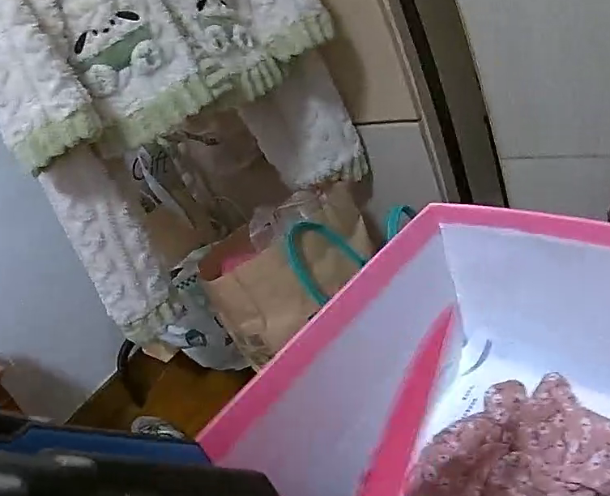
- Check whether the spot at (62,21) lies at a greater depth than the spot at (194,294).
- No.
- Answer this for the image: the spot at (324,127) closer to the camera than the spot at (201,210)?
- Yes.
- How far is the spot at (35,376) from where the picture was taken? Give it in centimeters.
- 139.4cm.
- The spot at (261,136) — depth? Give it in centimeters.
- 115.7cm.
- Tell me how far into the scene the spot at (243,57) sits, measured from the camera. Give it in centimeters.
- 95.4cm.
